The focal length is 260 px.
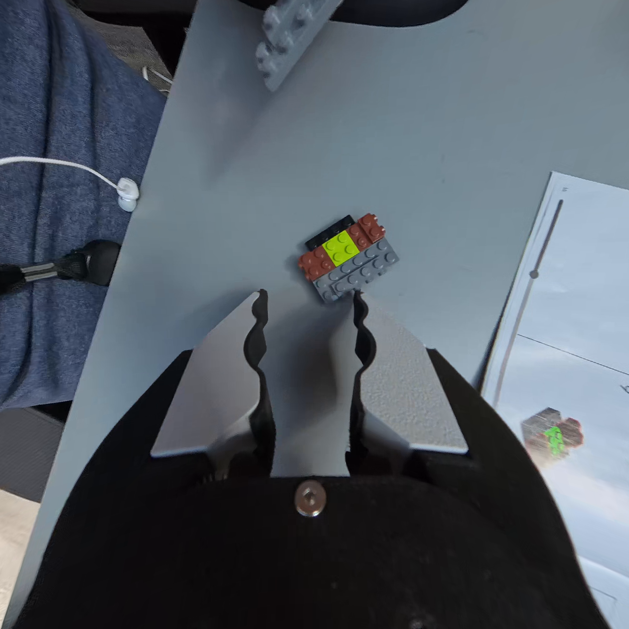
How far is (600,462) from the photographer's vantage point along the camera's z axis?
13.0 centimetres

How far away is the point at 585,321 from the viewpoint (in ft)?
0.472

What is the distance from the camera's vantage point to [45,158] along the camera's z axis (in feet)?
0.496

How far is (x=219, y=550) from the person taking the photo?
0.044 meters

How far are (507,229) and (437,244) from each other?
0.040 m

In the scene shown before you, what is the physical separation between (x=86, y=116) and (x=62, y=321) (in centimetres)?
13.4

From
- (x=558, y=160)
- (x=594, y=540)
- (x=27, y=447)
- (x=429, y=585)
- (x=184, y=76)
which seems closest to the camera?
(x=429, y=585)

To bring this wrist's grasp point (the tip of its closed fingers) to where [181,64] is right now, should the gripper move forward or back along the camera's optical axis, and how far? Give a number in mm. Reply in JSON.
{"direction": "forward", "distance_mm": 38}

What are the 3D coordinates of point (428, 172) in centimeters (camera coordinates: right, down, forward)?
(7.1, -8.8, 16.3)

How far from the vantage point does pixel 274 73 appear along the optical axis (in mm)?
84

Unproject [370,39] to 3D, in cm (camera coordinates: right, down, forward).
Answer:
(3.7, -18.2, 17.5)

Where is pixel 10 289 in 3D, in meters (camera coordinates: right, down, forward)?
(-0.166, -0.013, 0.144)

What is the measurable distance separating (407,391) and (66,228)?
220mm

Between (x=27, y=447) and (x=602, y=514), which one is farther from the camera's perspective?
(x=27, y=447)

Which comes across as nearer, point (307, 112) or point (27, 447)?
point (307, 112)

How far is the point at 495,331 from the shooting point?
0.150 metres

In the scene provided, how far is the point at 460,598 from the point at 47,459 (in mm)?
406

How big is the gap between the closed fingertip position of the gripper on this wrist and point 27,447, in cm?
37.0

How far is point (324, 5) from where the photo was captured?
73mm

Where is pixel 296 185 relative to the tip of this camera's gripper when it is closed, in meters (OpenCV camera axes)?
(-0.010, -0.071, 0.020)

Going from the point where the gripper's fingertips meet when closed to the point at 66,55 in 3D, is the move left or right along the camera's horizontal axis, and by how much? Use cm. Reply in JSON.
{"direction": "left", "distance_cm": 15.4}

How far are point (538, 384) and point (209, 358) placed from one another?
16.6 cm

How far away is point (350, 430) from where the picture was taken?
152 mm

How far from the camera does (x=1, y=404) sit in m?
0.176

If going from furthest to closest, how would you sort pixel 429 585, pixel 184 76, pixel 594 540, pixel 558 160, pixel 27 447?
pixel 27 447, pixel 184 76, pixel 558 160, pixel 594 540, pixel 429 585

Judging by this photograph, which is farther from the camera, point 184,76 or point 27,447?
point 27,447

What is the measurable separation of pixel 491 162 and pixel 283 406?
194 millimetres
